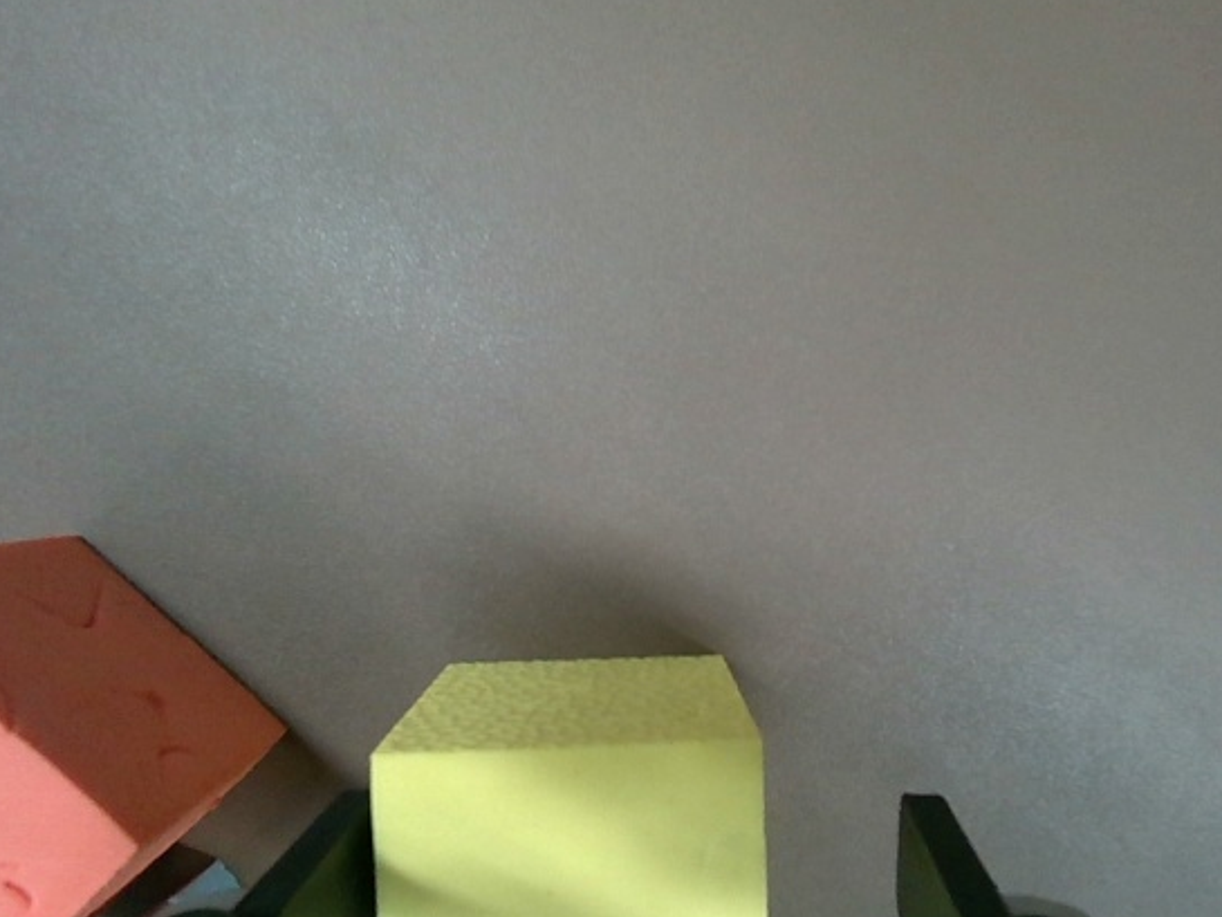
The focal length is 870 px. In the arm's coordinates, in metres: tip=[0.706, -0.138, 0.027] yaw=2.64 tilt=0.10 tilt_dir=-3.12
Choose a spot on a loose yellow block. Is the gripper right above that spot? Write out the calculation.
Loose yellow block: at (575, 850)
Going straight down, the gripper lands at: (643, 849)
Error right in the image ≈ -0.010 m
Error up in the image ≈ 0.014 m
Image right, in the arm's axes = (cos(yaw), sin(yaw)) = (cos(2.64), sin(2.64)) = (-0.877, 0.481)
Image up, in the arm's axes = (-sin(yaw), cos(yaw)) = (-0.481, -0.877)
Move = error right * image right + error up * image up = -0.010 * (-0.877, 0.481) + 0.014 * (-0.481, -0.877) = (0.002, -0.017) m
Target = tip + move = (0.706, -0.138) + (0.002, -0.017) = (0.708, -0.155) m
Length of the move = sqrt(0.002^2 + (-0.017)^2) = 0.017 m
Lined up (within 0.02 m)? 0.017 < 0.02, so yes
